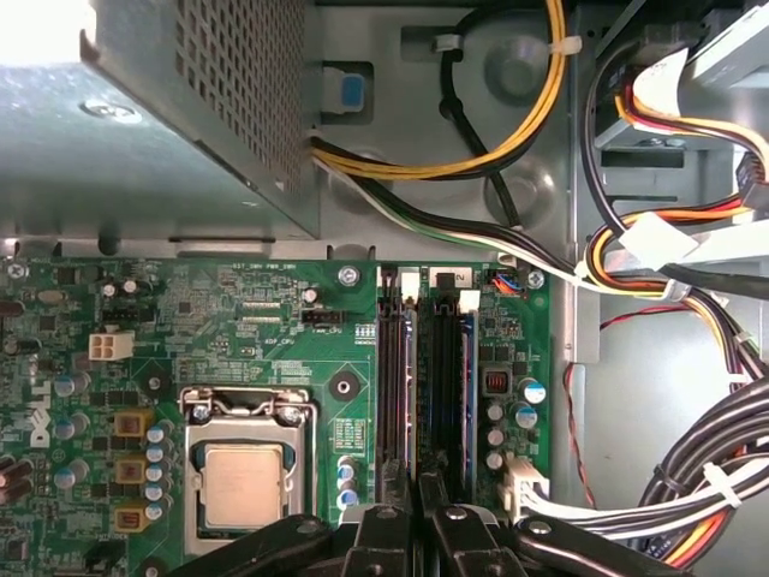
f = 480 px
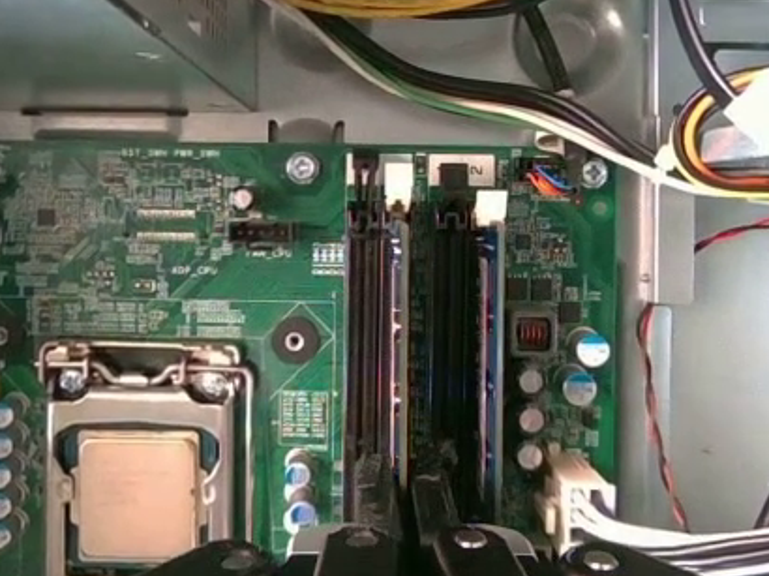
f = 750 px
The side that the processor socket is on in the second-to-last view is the left.
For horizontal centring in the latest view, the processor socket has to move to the right.
